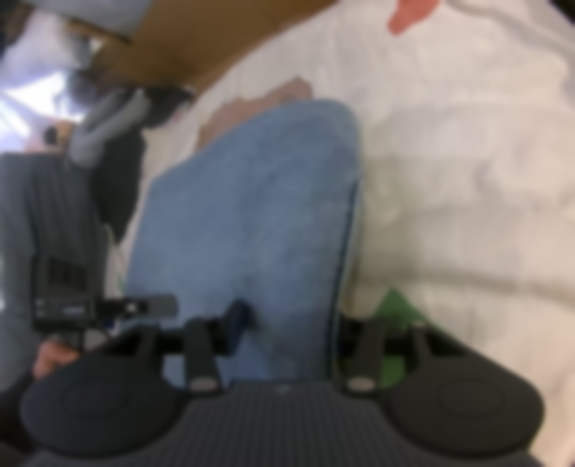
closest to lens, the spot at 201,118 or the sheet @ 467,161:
sheet @ 467,161
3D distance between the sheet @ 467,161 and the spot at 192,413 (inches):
6.3
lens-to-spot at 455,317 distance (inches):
4.3
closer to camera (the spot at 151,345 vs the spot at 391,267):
spot at 151,345
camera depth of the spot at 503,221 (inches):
3.9
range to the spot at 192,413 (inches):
1.9
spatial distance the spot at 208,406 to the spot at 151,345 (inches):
1.3
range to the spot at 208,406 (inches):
2.0
